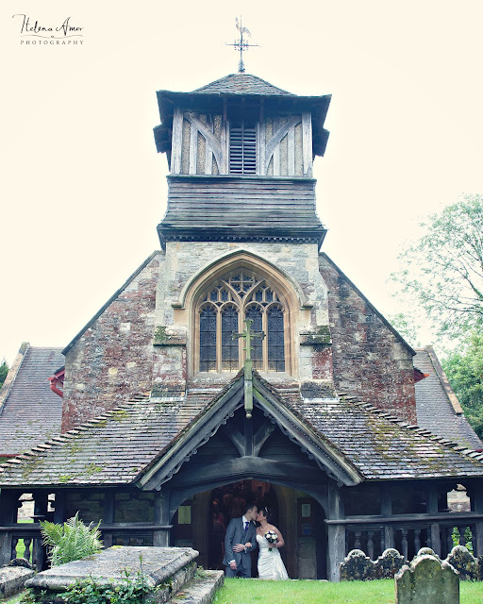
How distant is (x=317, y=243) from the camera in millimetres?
14914

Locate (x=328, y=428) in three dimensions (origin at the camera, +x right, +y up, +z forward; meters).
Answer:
(1.72, -2.49, 11.91)

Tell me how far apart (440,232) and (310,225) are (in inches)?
723

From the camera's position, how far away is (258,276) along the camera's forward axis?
14828 mm

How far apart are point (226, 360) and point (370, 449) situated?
427 centimetres

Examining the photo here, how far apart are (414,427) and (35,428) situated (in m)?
13.7

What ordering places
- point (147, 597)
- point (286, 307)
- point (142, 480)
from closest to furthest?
point (147, 597)
point (142, 480)
point (286, 307)

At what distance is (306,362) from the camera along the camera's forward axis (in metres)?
13.7

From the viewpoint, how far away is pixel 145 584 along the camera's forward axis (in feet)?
17.7

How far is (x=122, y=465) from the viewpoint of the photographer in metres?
10.8

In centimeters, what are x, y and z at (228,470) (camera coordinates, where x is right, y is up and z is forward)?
(-22, -295, 1061)

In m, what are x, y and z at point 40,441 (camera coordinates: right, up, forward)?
(-6.70, -4.63, 20.14)

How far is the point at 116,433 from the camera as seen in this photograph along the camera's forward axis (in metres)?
12.0

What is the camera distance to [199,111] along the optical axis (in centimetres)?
1627

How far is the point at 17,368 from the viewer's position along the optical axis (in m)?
24.5

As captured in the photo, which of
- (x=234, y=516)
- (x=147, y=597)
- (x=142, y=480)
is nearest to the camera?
(x=147, y=597)

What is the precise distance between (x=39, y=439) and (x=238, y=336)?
12301mm

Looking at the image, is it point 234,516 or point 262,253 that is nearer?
point 234,516

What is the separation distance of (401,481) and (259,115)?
1001 centimetres

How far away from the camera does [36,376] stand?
24453mm

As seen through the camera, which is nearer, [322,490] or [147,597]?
[147,597]

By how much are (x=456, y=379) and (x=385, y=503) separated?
18010 mm
